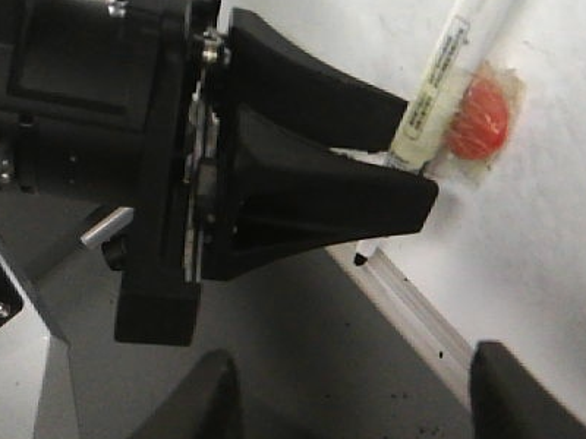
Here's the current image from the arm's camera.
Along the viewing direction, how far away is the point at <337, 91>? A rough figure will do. approximately 10 in
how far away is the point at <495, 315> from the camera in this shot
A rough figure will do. approximately 10 in
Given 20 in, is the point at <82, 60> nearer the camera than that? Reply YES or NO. YES
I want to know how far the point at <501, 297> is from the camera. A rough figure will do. approximately 10 in
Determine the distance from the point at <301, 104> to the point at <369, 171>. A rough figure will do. approximately 2 in
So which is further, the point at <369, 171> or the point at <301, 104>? the point at <301, 104>
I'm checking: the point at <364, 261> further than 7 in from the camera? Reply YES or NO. YES
